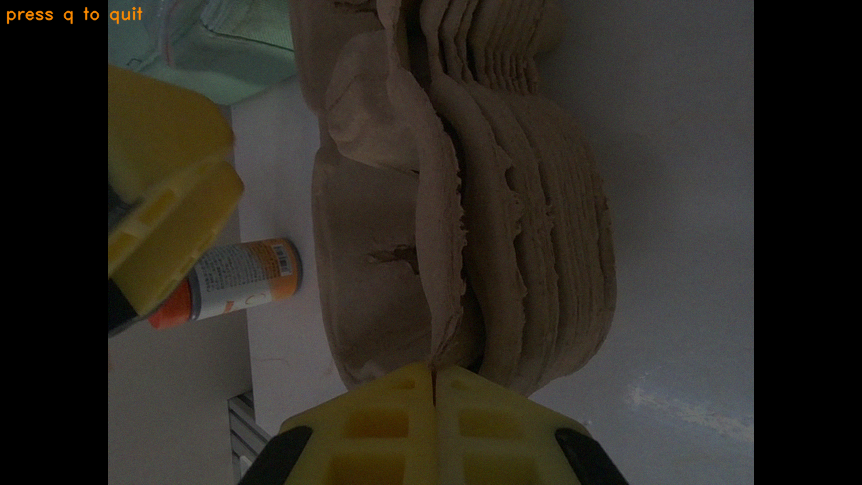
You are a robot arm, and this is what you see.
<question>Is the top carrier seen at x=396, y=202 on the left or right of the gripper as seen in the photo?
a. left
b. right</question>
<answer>a. left</answer>
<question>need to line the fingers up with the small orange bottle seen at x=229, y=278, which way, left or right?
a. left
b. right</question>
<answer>a. left</answer>
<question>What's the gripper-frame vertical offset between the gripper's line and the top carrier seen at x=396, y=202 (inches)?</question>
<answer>Up by 0.6 inches</answer>
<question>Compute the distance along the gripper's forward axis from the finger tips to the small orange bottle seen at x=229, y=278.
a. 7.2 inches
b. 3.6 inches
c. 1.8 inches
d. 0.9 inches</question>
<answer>a. 7.2 inches</answer>
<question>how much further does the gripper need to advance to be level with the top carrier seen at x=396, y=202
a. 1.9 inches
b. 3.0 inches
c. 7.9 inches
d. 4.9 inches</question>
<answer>b. 3.0 inches</answer>
